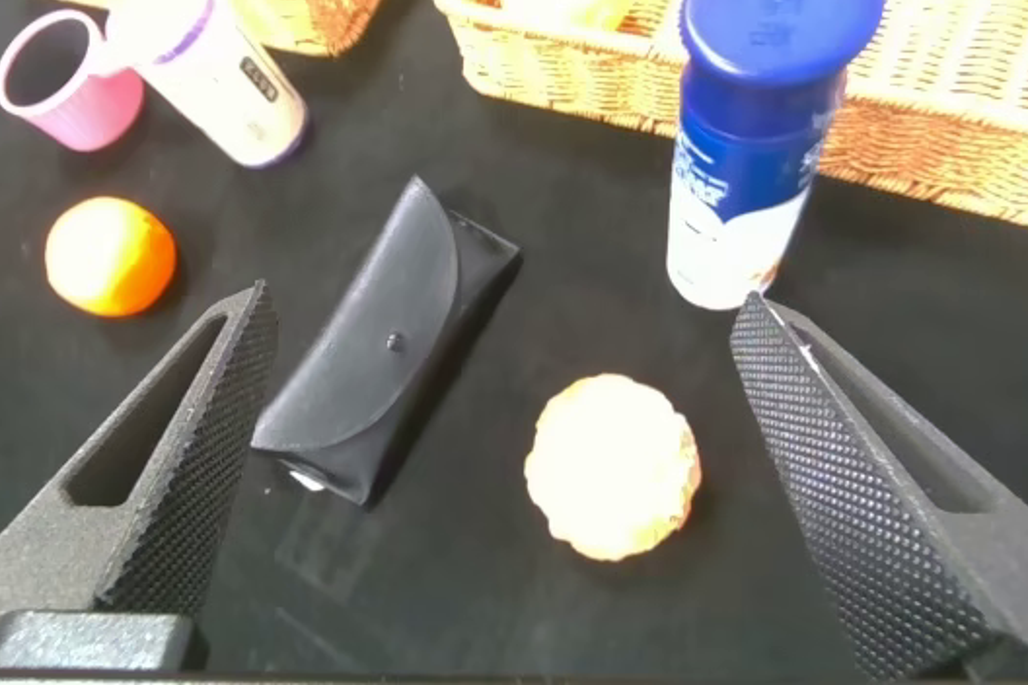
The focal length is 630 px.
1. In a top-bottom mirrored copy of this photo, which side shows the blue-capped bottle at x=775, y=36, right or left?
right
2. From the camera's view, which side of the blue-capped bottle at x=775, y=36 should I push, left or right, to slide it away from the black pouch?
left
3. Does the blue-capped bottle at x=775, y=36 miss out on being the less distant of it and the black pouch from the lens?
no
